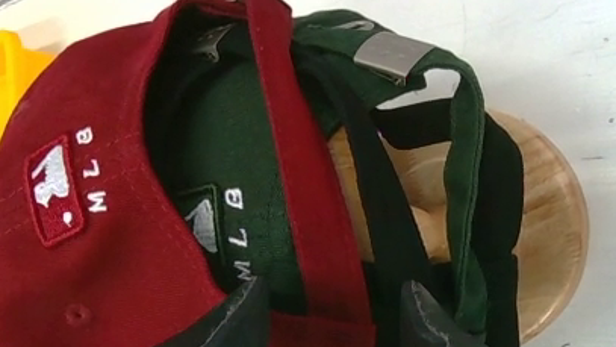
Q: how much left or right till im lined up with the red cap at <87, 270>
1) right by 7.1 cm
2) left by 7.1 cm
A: 2
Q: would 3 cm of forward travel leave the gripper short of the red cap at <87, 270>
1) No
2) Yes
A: 1
